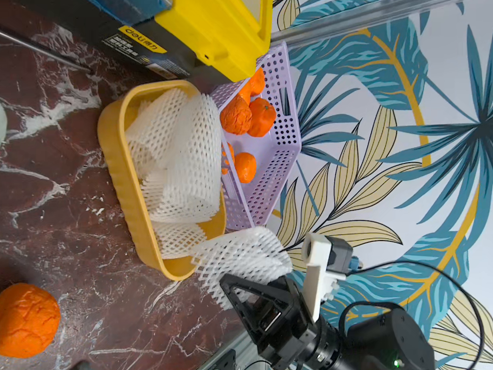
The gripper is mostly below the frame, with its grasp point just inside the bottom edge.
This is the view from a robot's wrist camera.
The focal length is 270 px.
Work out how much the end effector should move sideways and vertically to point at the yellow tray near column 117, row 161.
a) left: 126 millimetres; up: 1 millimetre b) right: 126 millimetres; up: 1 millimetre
a) left: 126 millimetres; up: 1 millimetre
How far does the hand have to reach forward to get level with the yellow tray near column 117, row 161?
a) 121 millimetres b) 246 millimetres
b) 246 millimetres
